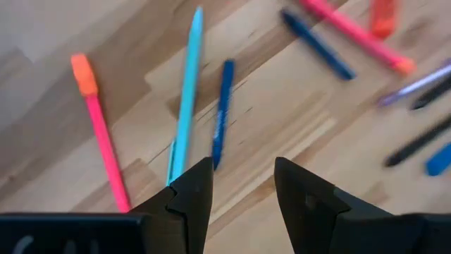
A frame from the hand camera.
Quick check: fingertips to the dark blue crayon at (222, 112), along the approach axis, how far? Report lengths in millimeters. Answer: Close to 73 millimetres.
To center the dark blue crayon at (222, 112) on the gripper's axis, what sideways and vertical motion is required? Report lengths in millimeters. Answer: 14 millimetres left and 7 millimetres up in the gripper frame.
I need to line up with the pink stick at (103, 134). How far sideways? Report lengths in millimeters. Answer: Should be 94 millimetres left.
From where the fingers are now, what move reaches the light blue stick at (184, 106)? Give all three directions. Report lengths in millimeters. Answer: It's 41 millimetres left, 14 millimetres up and 68 millimetres forward.
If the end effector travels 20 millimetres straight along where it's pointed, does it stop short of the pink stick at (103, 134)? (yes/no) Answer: yes
